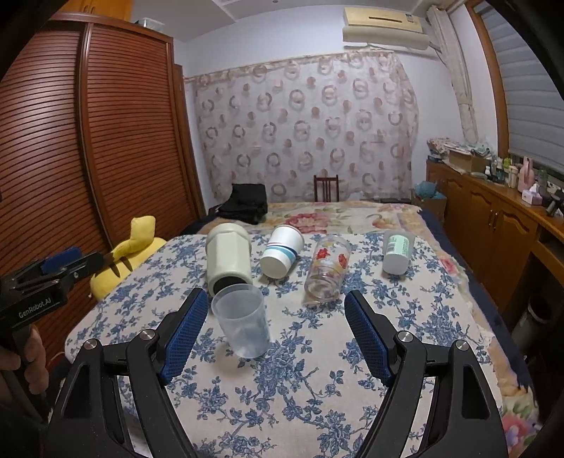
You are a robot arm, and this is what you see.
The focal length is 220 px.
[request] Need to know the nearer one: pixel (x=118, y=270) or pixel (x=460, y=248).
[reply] pixel (x=118, y=270)
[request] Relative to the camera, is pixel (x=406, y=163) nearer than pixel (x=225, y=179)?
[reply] yep
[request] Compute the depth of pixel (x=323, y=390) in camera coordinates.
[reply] about 0.18 meters
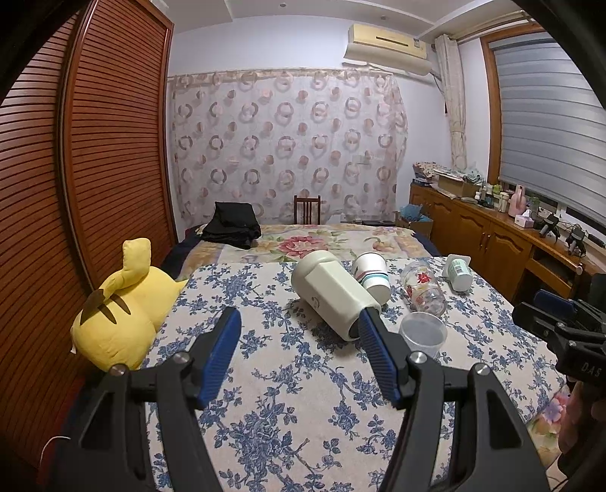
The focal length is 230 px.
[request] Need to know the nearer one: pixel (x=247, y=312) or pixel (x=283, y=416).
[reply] pixel (x=283, y=416)
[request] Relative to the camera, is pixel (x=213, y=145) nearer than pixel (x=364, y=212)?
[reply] yep
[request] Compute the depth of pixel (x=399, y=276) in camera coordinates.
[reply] about 0.47 meters
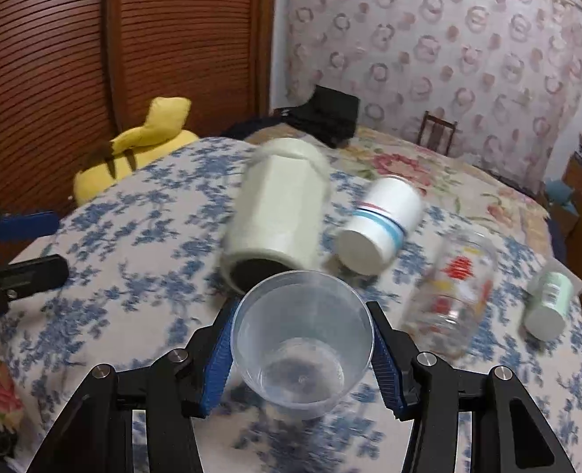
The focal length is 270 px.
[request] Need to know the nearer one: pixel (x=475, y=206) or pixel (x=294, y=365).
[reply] pixel (x=294, y=365)
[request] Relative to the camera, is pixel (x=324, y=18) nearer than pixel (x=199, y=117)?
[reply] nope
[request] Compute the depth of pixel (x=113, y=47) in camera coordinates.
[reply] about 0.52 meters
